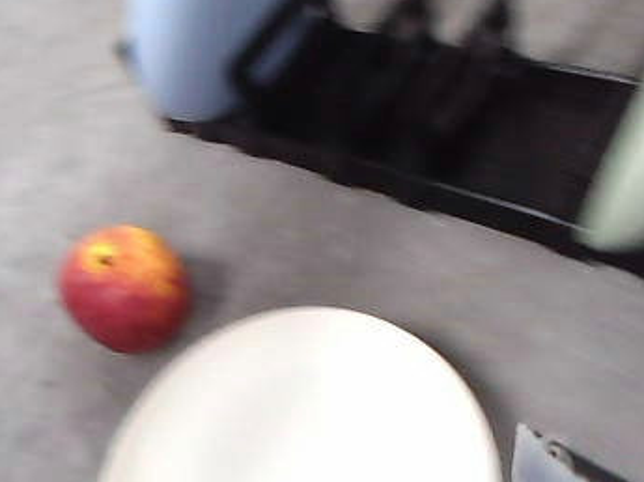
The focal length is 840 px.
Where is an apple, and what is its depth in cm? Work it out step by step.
Pixel: (122, 283)
Endpoints: (80, 240), (175, 336)
Size in pixels = sqrt((175 - 80)^2 + (336 - 240)^2) = 135 px
Real size: about 8.0 cm
Depth = focal length * real size / size in pixels = 840 * 8.0 / 135 = 49.8 cm
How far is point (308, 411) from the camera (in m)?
0.448
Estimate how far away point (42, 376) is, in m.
0.541
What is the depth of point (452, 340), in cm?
44.4
